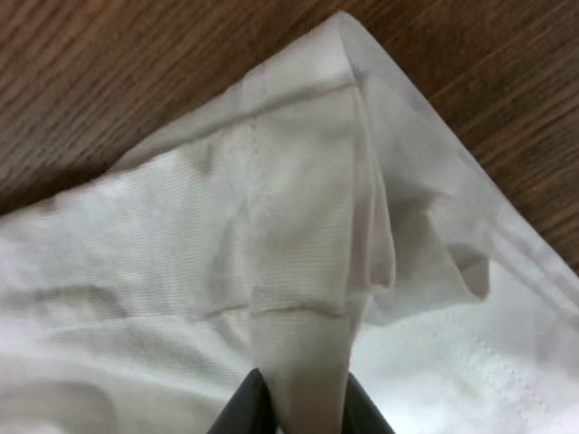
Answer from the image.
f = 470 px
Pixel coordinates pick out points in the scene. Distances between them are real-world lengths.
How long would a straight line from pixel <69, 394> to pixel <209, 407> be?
Close to 4.7 cm.
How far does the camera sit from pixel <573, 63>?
It's about 9.7 cm away.
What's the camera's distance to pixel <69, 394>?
About 14.8 cm from the camera.
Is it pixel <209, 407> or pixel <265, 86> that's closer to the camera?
Pixel <265, 86> sits closer.
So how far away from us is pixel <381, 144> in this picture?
Around 10.5 cm.
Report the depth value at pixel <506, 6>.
The camera is 9.7 cm from pixel <506, 6>.
